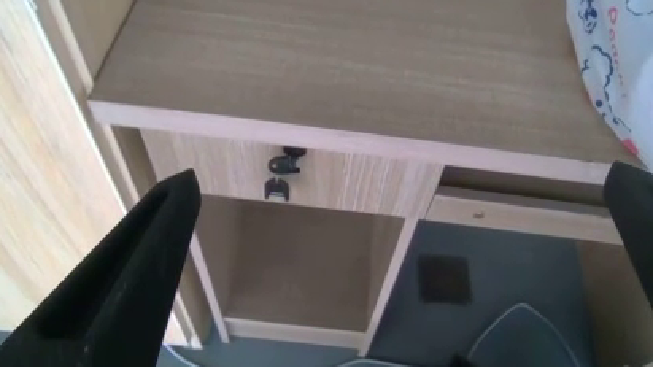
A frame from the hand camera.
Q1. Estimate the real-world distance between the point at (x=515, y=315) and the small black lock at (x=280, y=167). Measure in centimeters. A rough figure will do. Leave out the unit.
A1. 83

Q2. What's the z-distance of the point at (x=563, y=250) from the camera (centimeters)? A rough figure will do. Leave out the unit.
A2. 122

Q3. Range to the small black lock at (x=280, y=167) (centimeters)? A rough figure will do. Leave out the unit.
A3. 49

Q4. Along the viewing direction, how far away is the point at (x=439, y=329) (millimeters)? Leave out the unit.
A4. 1087

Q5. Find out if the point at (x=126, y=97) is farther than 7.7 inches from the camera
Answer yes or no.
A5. Yes

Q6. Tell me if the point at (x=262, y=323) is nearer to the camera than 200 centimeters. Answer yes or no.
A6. Yes

